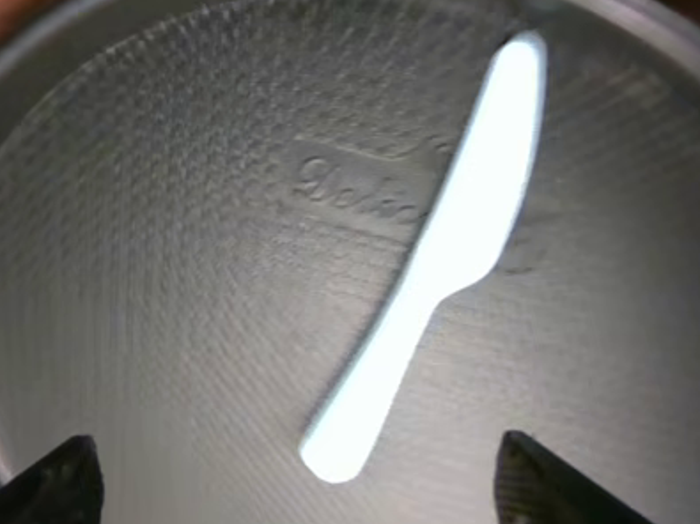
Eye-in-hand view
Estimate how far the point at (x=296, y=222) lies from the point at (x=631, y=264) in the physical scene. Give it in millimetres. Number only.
107
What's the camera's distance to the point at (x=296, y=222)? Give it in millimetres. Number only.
193
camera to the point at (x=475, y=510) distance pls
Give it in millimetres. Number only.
237
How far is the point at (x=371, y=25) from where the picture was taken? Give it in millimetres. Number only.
165
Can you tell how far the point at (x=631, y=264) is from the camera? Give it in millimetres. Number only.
189
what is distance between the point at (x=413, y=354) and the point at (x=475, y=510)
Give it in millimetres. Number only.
79
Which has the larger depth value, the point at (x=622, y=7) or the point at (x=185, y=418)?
point at (x=185, y=418)
